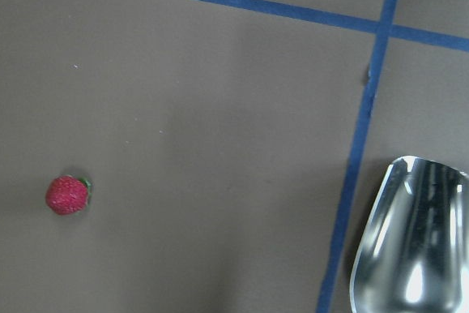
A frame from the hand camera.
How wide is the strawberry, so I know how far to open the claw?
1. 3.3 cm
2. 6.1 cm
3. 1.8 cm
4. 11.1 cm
1
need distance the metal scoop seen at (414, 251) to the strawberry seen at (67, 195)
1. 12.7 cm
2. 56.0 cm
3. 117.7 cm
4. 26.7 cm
4
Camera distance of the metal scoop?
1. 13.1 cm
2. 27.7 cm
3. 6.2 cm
2
